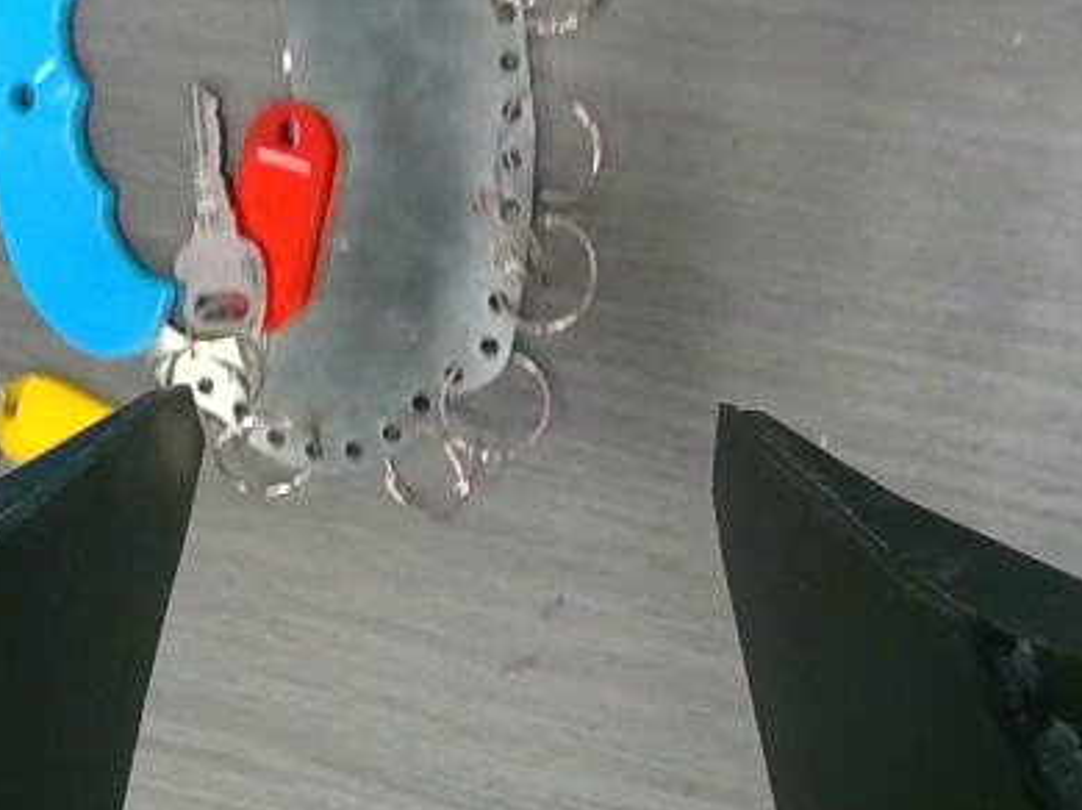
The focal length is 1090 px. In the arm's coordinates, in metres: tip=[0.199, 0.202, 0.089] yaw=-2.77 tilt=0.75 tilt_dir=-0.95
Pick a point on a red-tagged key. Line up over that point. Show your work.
Red-tagged key: pixel (289, 167)
Where the gripper would land: (541, 336)
Gap right in the image ≈ -0.051 m
Gap up in the image ≈ 0.034 m
Image right, in the arm's axes = (cos(yaw), sin(yaw)) = (cos(-2.77), sin(-2.77)) = (-0.932, -0.363)
Image up, in the arm's axes = (-sin(yaw), cos(yaw)) = (0.363, -0.932)
Move = gap right × image right + gap up × image up = -0.051 × (-0.932, -0.363) + 0.034 × (0.363, -0.932) = (0.060, -0.013) m
New position = tip + move = (0.199, 0.202) + (0.060, -0.013) = (0.259, 0.189) m
Length of the move = √(0.060² + (-0.013)²) = 0.061 m
Lined up already (within 0.02 m)? 0.061 ≥ 0.02, so no
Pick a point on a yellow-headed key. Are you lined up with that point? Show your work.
Yellow-headed key: pixel (43, 409)
Where the gripper would land: (541, 336)
Gap right in the image ≈ -0.112 m
Gap up in the image ≈ -0.021 m
Image right, in the arm's axes = (cos(yaw), sin(yaw)) = (cos(-2.77), sin(-2.77)) = (-0.932, -0.363)
Image up, in the arm's axes = (-sin(yaw), cos(yaw)) = (0.363, -0.932)
Move = gap right × image right + gap up × image up = -0.112 × (-0.932, -0.363) + (-0.021) × (0.363, -0.932) = (0.097, 0.060) m
New position = tip + move = (0.199, 0.202) + (0.097, 0.060) = (0.296, 0.262) m
Length of the move = √(0.097² + 0.060²) = 0.114 m
Lined up (within 0.02 m)? 0.114 ≥ 0.02, so no
